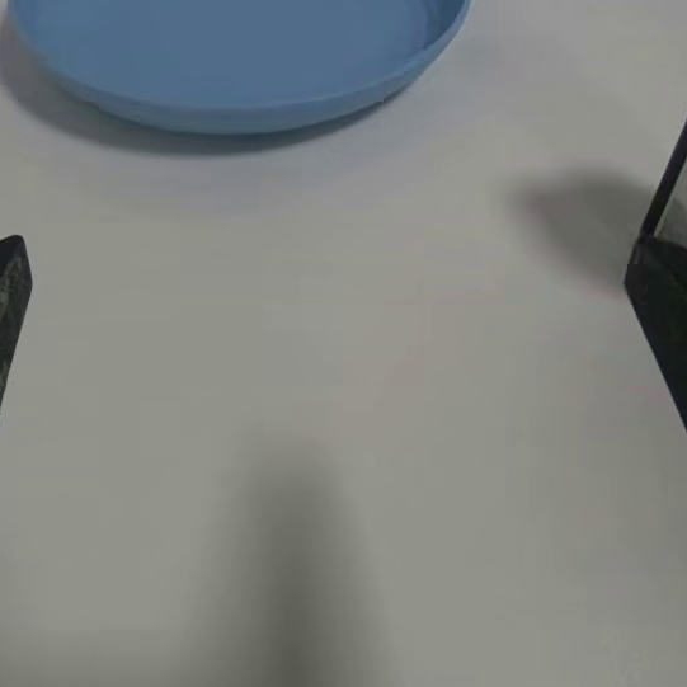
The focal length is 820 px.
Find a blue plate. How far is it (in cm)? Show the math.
Pixel: (236, 5)
Edges: (10, 7), (466, 7)
Size in pixels = 466 − 10 = 456 px
Actual size ≈ 19.1 cm
Distance = focal length × actual size ÷ size in pixels = 820 × 19.1 ÷ 456 = 34.3 cm
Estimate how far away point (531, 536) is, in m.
0.21
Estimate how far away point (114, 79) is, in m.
0.34
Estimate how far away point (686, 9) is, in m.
0.37
